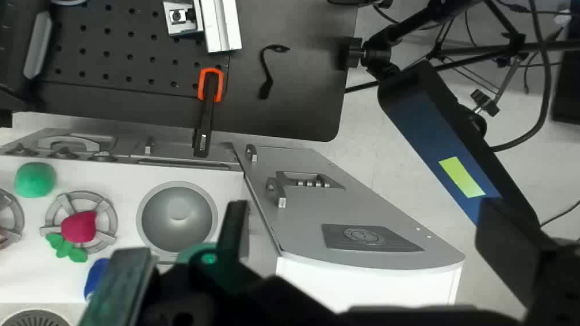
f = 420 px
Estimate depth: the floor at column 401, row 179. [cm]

About 152.6 cm.

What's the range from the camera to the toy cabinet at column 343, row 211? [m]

About 0.709 m.

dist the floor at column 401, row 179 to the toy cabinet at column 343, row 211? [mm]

About 875 mm.

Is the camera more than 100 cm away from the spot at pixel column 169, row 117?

No.

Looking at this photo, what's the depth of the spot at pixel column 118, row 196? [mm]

About 825 mm.

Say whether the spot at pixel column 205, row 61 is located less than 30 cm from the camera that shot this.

No.

